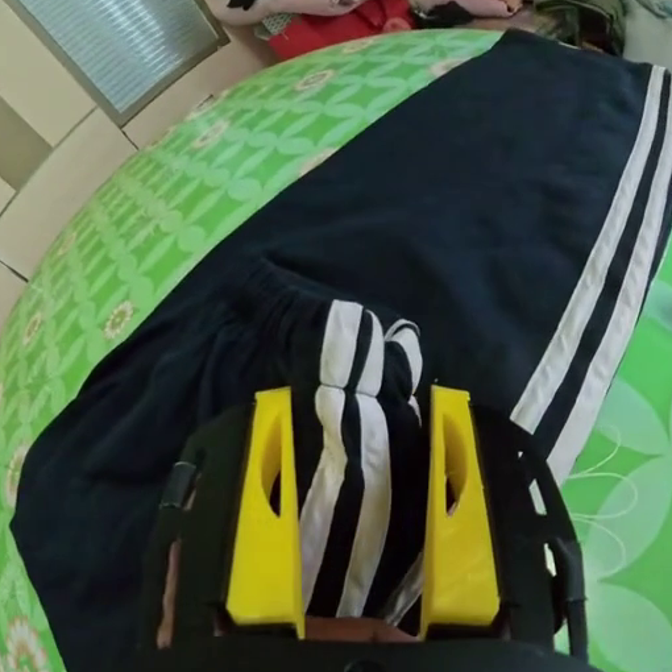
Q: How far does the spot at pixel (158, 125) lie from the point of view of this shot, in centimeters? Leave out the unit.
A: 117.2
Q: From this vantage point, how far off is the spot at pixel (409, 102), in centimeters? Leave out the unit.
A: 43.8
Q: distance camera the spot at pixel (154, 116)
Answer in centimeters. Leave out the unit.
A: 114.8
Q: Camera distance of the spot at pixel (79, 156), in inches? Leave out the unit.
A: 39.4
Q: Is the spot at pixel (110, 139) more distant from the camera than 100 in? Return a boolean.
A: False
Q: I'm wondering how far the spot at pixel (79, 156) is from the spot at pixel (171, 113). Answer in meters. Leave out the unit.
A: 0.376
